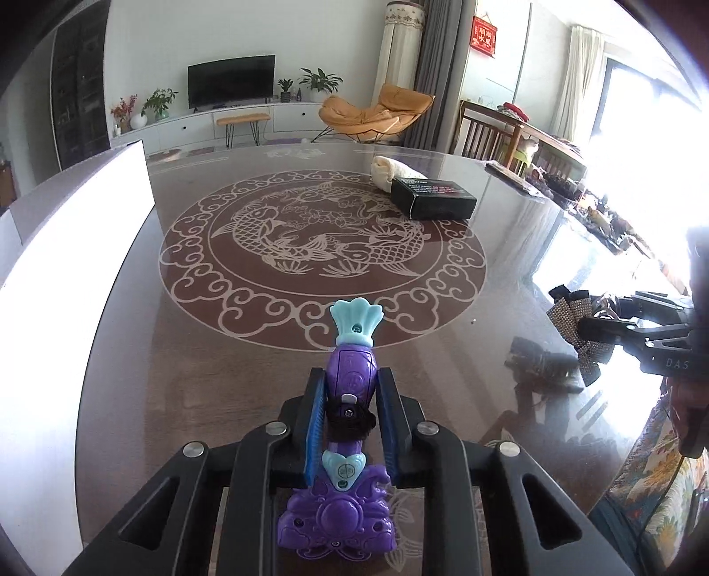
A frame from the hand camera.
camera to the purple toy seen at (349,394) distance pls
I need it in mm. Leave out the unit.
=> 108
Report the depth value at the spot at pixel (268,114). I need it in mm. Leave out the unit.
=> 2092
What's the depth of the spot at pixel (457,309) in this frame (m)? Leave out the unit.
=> 0.217
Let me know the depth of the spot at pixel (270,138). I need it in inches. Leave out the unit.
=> 89.8
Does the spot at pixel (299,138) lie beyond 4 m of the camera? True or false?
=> False.
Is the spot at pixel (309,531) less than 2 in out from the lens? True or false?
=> False.
